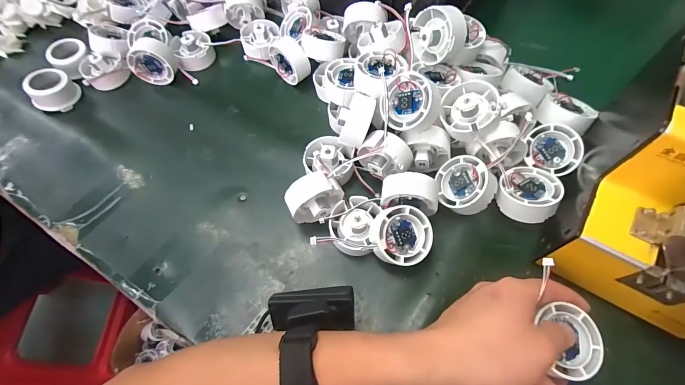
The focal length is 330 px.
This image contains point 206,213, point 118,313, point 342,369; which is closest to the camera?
point 342,369

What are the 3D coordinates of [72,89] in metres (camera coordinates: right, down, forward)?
(-0.358, -0.136, 0.437)

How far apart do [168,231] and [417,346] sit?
0.873ft

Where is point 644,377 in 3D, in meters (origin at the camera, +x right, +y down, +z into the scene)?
(0.243, 0.149, 0.266)

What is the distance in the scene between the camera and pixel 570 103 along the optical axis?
1.198 ft

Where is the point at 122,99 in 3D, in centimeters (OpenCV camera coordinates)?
(-29.2, -12.3, 43.8)

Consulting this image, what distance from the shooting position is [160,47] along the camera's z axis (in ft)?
1.373

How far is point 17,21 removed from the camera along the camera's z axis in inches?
19.63

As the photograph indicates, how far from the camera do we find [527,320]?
21.4 cm

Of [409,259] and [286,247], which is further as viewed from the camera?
[286,247]

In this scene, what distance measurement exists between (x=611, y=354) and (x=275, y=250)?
30.8cm

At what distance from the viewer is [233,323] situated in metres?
0.302

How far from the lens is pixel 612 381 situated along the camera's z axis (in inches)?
10.52

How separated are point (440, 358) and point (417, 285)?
0.101m

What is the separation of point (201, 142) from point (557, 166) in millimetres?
392

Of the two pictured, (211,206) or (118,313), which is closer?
(211,206)

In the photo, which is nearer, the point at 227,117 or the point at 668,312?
the point at 668,312

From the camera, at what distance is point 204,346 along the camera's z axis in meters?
0.239

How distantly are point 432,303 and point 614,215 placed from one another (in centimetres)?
15.6

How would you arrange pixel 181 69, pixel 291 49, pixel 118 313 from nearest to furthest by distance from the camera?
pixel 291 49, pixel 181 69, pixel 118 313

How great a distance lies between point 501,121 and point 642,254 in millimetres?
155

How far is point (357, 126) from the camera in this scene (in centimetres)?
33.8

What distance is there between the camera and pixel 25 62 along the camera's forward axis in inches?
18.61
